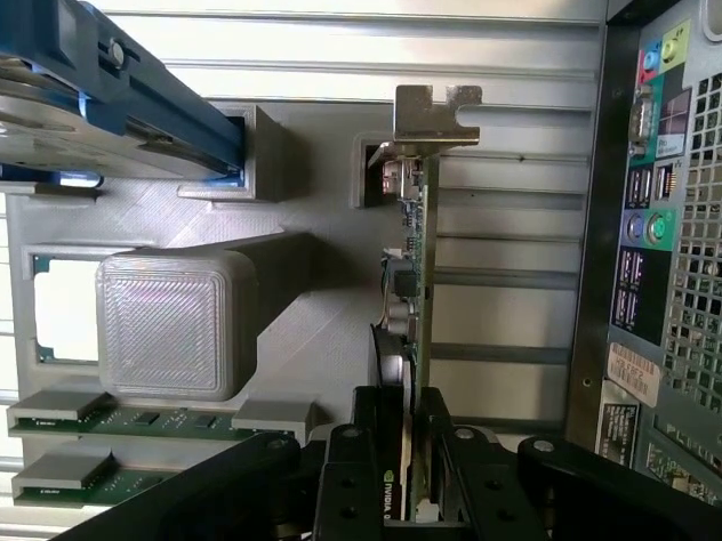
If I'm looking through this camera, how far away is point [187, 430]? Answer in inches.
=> 8.4 in
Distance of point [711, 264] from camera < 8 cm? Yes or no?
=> No
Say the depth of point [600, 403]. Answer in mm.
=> 214 mm
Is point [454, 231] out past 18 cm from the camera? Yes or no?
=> Yes
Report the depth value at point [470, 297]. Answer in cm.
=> 23.0 cm
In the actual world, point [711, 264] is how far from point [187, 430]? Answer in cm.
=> 22.5 cm
